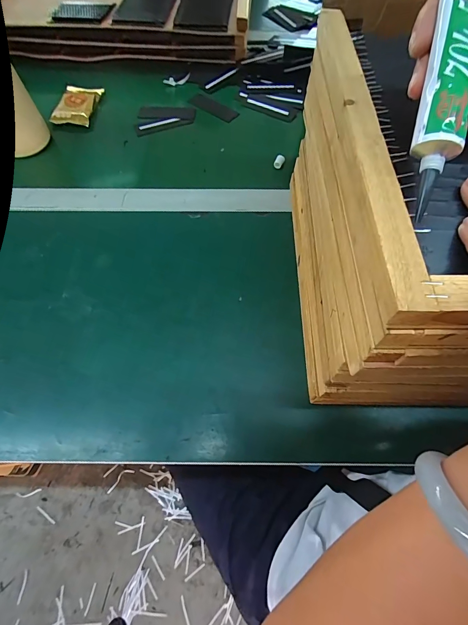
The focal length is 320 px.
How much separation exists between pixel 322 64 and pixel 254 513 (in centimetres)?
47.9

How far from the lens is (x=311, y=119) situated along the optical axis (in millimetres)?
308

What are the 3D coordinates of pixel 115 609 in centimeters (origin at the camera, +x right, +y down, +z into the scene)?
(-30.2, 75.9, 81.4)

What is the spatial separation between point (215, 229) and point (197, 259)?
49 mm

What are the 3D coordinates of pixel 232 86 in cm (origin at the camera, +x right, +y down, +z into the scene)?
(-0.3, -40.0, 56.5)

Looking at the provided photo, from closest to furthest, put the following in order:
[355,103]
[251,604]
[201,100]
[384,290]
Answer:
1. [384,290]
2. [355,103]
3. [251,604]
4. [201,100]

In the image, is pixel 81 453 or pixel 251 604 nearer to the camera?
pixel 81 453

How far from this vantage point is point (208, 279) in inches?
14.59

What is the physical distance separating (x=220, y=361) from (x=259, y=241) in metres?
0.160

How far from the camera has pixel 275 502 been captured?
39.6 cm

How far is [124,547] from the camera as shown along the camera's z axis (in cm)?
87.3

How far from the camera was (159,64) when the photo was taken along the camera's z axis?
0.602 metres

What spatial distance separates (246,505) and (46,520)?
0.818 m

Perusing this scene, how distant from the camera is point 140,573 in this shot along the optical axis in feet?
2.775

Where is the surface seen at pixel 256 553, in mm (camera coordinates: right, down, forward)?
(26, 283, 374)

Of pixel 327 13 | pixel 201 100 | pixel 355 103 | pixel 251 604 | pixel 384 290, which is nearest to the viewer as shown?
pixel 384 290

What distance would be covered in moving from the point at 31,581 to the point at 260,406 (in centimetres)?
99.1

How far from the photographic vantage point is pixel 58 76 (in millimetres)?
634

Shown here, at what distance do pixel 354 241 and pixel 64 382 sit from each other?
0.292m

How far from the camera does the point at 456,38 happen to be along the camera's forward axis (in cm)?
15.6

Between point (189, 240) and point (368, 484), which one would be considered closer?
point (368, 484)

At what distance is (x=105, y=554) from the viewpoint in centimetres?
87.0

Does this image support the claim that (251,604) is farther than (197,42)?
No
